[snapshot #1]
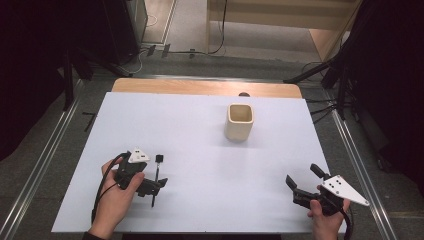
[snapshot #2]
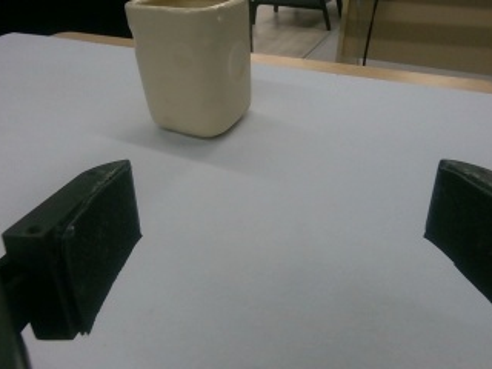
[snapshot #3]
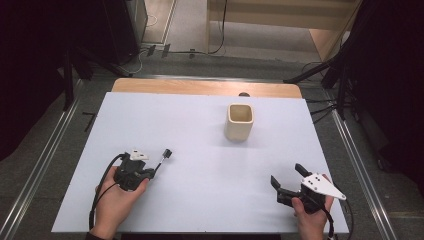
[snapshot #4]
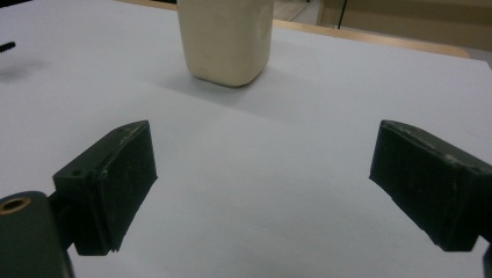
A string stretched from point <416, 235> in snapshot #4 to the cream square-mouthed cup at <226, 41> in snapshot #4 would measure 21cm.
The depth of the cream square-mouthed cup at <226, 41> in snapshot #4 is 24cm.
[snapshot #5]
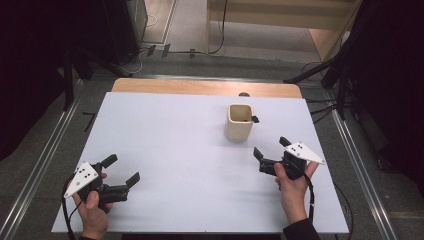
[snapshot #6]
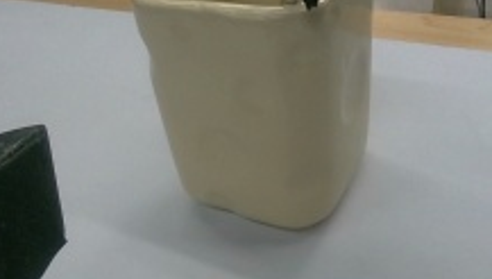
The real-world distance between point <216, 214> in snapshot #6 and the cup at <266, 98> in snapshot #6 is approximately 9cm.
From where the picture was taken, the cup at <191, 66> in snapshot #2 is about 26cm away.
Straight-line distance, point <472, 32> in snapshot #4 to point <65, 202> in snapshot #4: 166cm.
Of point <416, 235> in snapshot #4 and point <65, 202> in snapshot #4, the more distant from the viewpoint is point <416, 235> in snapshot #4.
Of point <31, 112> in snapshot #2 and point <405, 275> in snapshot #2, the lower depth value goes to point <405, 275> in snapshot #2.
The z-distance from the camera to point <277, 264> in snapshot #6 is 22cm.
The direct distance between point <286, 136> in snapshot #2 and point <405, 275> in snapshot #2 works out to 17cm.
